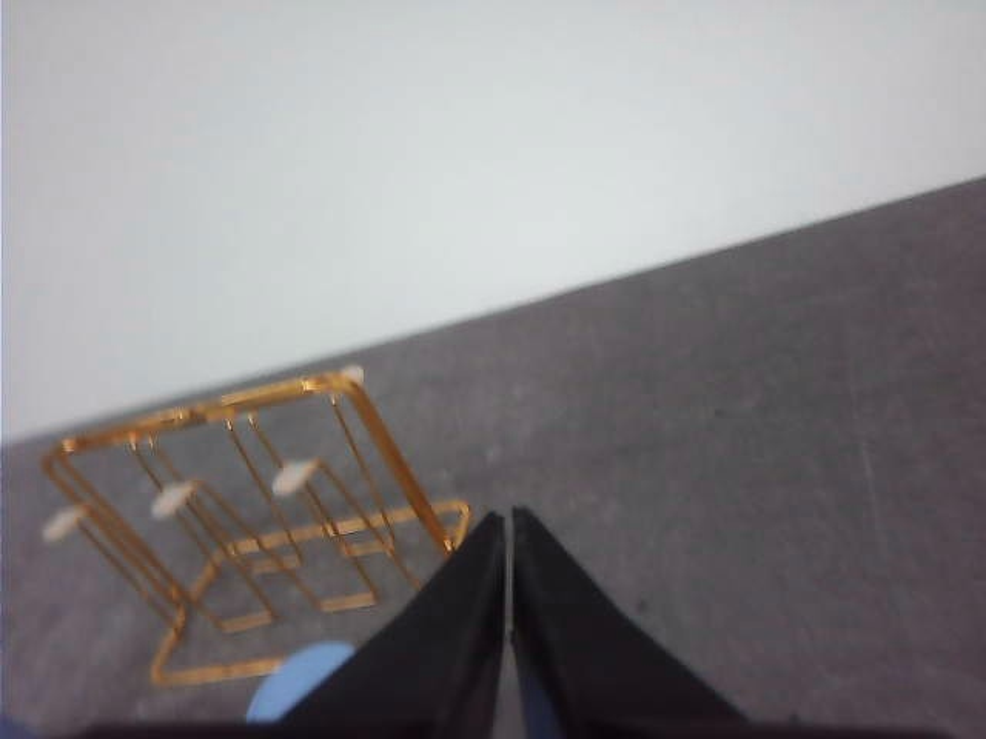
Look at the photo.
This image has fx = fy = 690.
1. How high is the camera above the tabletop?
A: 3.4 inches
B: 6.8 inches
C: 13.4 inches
C: 13.4 inches
